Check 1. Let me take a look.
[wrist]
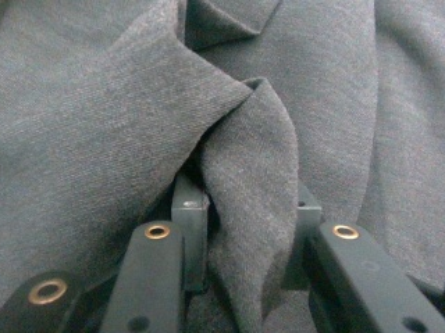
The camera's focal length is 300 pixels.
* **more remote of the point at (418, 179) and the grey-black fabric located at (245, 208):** point at (418, 179)
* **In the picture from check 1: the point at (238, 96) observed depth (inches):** 3.4
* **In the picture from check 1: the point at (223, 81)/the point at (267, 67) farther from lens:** point at (267, 67)
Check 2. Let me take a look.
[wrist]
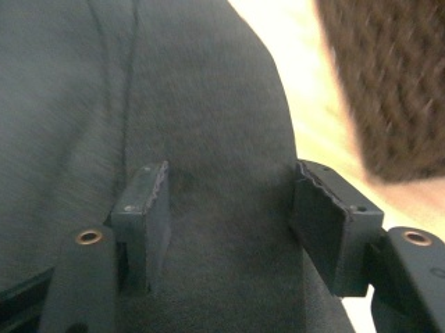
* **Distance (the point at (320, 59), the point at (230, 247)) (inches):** 5.5
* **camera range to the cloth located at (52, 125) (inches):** 5.9
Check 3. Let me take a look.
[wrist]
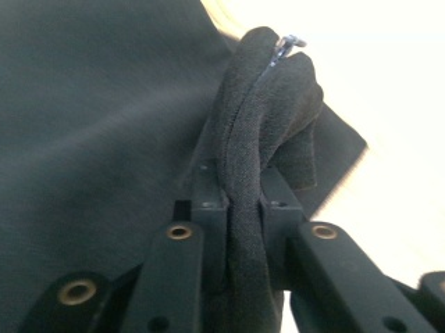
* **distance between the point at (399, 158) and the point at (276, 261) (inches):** 3.8
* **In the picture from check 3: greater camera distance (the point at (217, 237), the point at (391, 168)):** point at (391, 168)
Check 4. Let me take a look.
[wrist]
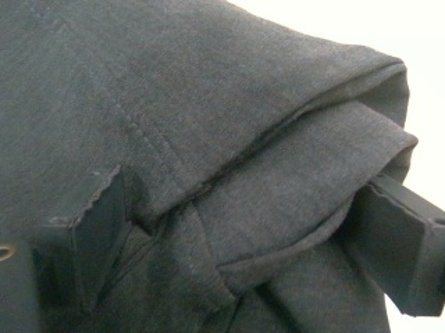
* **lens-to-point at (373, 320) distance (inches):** 3.3
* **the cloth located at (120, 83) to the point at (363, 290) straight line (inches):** 4.1
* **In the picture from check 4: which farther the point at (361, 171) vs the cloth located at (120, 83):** cloth located at (120, 83)
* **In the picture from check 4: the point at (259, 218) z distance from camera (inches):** 3.3
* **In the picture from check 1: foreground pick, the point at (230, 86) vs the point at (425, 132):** point at (230, 86)
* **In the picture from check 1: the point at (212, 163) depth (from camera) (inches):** 3.4
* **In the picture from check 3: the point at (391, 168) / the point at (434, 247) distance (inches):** 1.4
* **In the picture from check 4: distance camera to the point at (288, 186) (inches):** 3.4
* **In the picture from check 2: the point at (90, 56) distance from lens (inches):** 6.7
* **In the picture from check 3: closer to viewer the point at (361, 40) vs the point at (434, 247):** point at (434, 247)
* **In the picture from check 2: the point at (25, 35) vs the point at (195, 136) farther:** point at (25, 35)
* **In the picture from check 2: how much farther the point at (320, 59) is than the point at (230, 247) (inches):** 3.1
